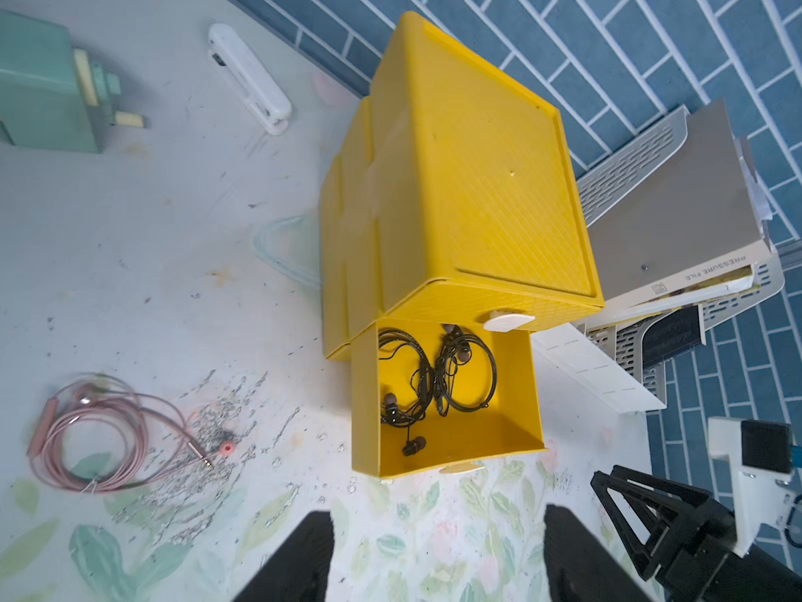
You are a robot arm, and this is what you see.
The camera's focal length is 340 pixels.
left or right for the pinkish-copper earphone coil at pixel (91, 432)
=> left
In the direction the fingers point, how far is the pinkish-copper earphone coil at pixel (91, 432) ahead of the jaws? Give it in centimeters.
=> 13.3 cm
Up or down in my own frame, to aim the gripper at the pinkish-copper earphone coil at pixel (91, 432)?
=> down
